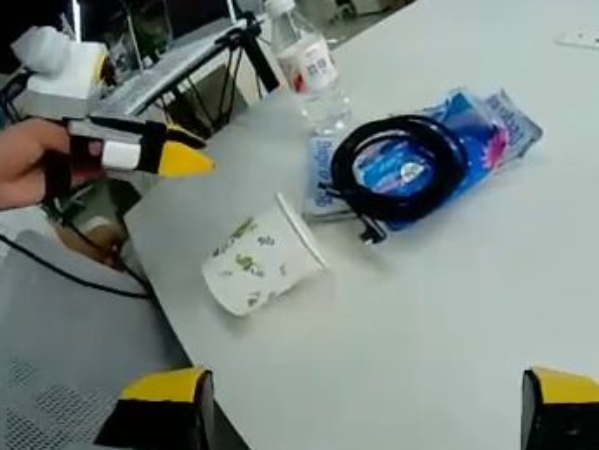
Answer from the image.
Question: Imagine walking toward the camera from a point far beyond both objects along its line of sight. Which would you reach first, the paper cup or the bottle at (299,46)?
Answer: the bottle

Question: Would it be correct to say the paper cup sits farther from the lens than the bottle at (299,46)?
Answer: no

